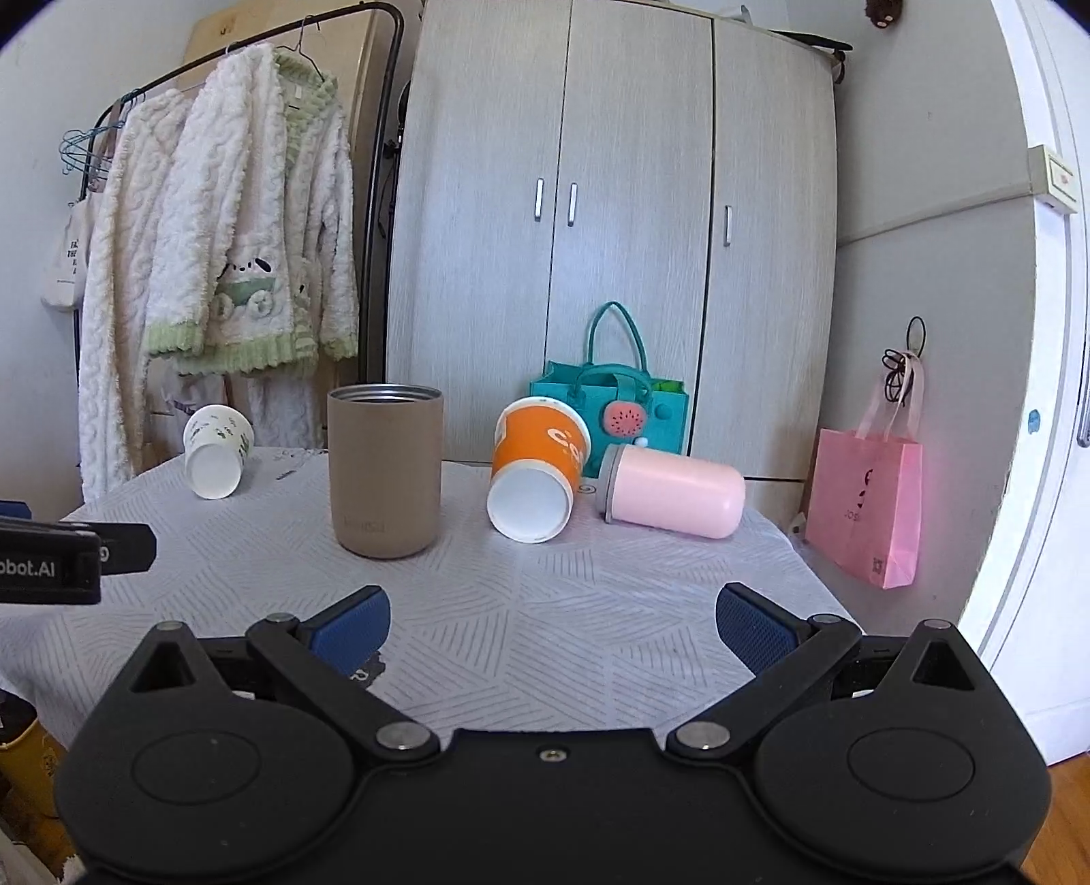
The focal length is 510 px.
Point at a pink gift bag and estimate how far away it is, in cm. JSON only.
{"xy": [864, 504], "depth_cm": 83.3}
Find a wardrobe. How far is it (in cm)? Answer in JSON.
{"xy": [613, 238], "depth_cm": 101.2}
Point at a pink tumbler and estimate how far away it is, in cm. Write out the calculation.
Pixel: (671, 493)
Edge pixels: (598, 479), (744, 503)
Span in the image = √((744 − 598)² + (503 − 479)²) = 148 px
Physical span ≈ 11.6 cm
Depth = focal length × physical span / span in the image = 510 × 11.6 / 148 = 40.0 cm
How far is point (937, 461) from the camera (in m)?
0.698
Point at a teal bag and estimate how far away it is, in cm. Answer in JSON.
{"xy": [613, 402], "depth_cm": 90.0}
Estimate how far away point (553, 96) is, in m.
0.902
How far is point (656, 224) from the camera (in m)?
1.006
